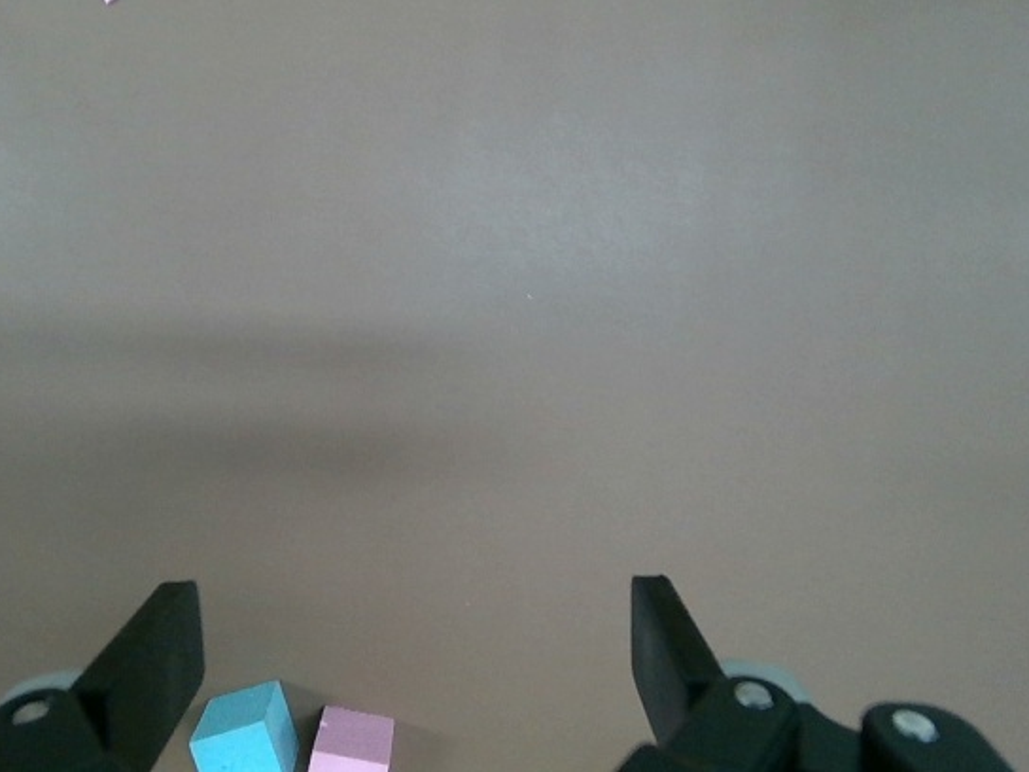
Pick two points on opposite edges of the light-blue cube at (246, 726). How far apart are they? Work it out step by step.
Physical size: about 7.5 cm
Opposite edges: (197, 726), (294, 726)
Size in the image = 294 - 197 = 97 px
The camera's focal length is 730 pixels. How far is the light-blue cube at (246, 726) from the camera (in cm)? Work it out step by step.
Depth = focal length * physical size / size in the image = 730 * 7.5 / 97 = 56.4 cm
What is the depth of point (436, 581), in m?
0.596
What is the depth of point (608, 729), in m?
0.611
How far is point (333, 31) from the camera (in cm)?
56.1
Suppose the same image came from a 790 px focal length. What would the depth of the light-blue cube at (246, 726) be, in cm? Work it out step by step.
Depth = focal length * physical size / size in the image = 790 * 7.5 / 97 = 61.1 cm
